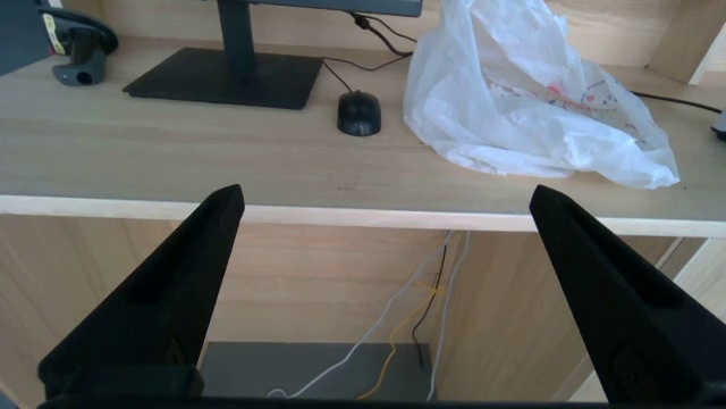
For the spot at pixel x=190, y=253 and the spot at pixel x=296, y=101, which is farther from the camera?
spot at pixel x=296, y=101

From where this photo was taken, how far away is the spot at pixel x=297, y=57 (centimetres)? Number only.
58.2

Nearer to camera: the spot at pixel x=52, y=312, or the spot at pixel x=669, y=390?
spot at pixel x=669, y=390

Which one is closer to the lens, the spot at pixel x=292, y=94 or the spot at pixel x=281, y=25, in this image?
spot at pixel x=292, y=94

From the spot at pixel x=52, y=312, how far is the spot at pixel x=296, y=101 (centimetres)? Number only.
50.7

